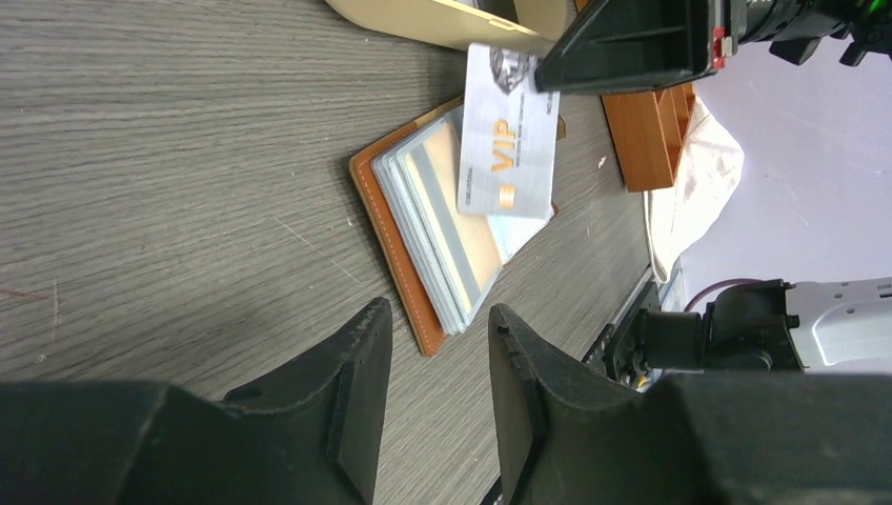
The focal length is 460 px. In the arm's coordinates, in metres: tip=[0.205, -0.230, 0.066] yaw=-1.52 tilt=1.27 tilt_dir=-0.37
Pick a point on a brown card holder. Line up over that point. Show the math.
Brown card holder: pixel (431, 336)
Spot straight below the gripper: (331, 315)
Error right in the image: about 0.057 m
Error up in the image: about -0.008 m
Image right, in the arm's axes = (cos(yaw), sin(yaw)) = (cos(-1.52), sin(-1.52)) = (0.051, -0.999)
Image up, in the arm's axes = (-sin(yaw), cos(yaw)) = (0.999, 0.051)
Move = error right * image right + error up * image up = 0.057 * (0.051, -0.999) + (-0.008) * (0.999, 0.051) = (-0.005, -0.057) m
Goal = tip + move = (0.205, -0.230) + (-0.005, -0.057) = (0.200, -0.287) m
Length of the move = sqrt((-0.005)^2 + (-0.057)^2) = 0.057 m
Lined up before the move (within 0.02 m)? 0.057 >= 0.02, so no
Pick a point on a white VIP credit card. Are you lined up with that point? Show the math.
White VIP credit card: pixel (509, 125)
Spot straight below the gripper: (331, 315)
Error right in the image: about 0.077 m
Error up in the image: about 0.099 m
Image right, in the arm's axes = (cos(yaw), sin(yaw)) = (cos(-1.52), sin(-1.52)) = (0.051, -0.999)
Image up, in the arm's axes = (-sin(yaw), cos(yaw)) = (0.999, 0.051)
Move = error right * image right + error up * image up = 0.077 * (0.051, -0.999) + 0.099 * (0.999, 0.051) = (0.103, -0.072) m
Goal = tip + move = (0.205, -0.230) + (0.103, -0.072) = (0.308, -0.302) m
Length of the move = sqrt(0.103^2 + (-0.072)^2) = 0.126 m
Lined up (within 0.02 m)? 0.126 >= 0.02, so no
